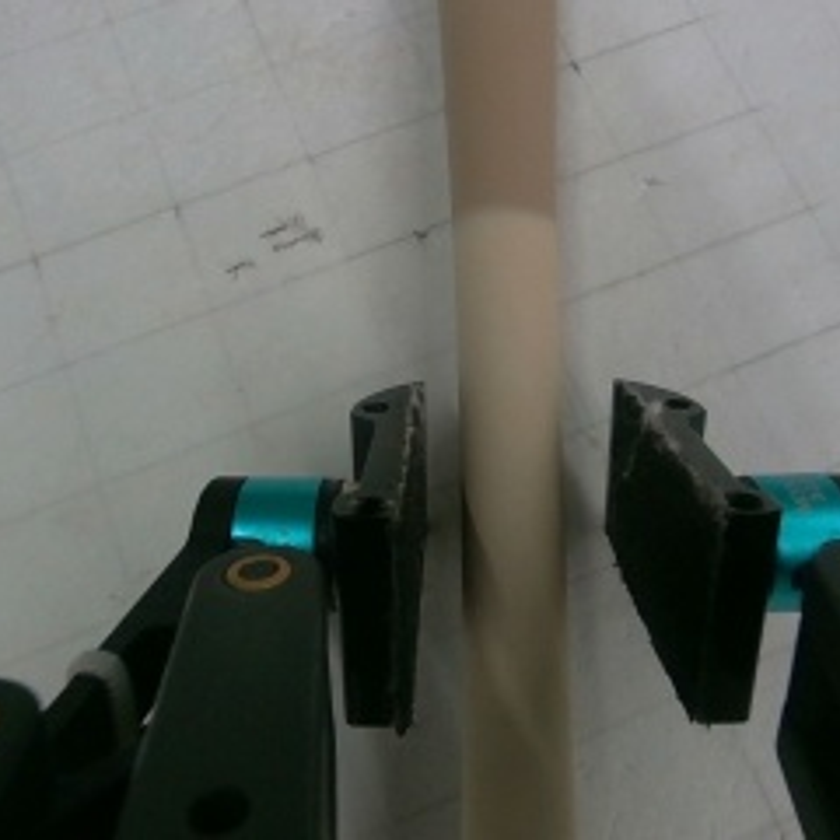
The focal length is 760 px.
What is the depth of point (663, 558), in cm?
7.9
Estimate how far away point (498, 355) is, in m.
0.092
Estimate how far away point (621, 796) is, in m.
0.100
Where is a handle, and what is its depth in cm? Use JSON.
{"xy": [498, 351], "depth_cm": 9.2}
